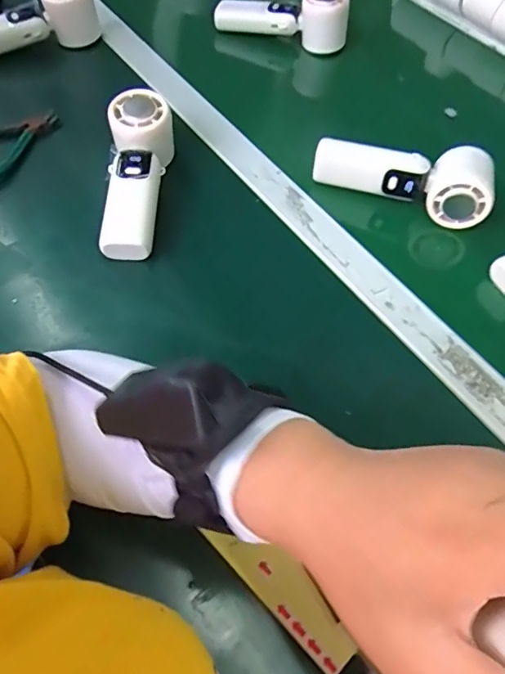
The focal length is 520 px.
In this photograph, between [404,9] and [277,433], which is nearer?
[277,433]

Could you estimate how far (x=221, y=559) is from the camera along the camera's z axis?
1.011ft

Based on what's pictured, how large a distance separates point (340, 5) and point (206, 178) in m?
0.295

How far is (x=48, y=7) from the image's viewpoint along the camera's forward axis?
580 millimetres

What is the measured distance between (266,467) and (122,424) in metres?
0.065

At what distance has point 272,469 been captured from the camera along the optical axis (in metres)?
0.208

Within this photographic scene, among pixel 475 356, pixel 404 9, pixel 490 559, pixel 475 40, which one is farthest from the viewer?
pixel 404 9

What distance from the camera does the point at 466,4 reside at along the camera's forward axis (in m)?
0.695

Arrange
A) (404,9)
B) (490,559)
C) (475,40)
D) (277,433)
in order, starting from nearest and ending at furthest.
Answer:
(490,559) → (277,433) → (475,40) → (404,9)

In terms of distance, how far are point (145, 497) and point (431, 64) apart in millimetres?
842

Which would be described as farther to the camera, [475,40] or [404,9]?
[404,9]

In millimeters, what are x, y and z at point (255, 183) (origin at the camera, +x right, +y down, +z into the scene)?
(3, -149, 505)

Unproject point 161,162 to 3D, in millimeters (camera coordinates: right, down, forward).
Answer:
(-86, -165, 490)

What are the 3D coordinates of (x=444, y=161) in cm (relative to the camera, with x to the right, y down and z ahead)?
(17.9, -16.3, 48.3)

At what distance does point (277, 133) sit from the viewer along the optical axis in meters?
1.256

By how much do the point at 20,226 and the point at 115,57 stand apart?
295 mm

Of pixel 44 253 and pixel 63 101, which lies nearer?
pixel 44 253

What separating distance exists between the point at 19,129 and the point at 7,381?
1.209 ft

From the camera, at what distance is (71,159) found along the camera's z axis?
52.2 centimetres

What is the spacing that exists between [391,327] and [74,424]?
0.257m

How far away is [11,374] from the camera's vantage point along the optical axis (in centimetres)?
25.9

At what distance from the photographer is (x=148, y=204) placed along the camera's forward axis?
442 mm

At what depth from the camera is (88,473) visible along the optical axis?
0.281 metres
